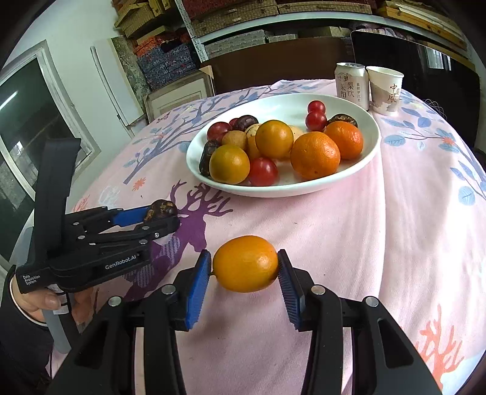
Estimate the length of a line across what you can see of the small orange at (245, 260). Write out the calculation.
Real span ≈ 3.5 cm
Edges: (245, 235), (245, 293)
Span in the image = 293 − 235 = 58 px
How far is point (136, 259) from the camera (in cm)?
12.0
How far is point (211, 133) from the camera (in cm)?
25.1
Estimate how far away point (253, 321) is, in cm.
11.6
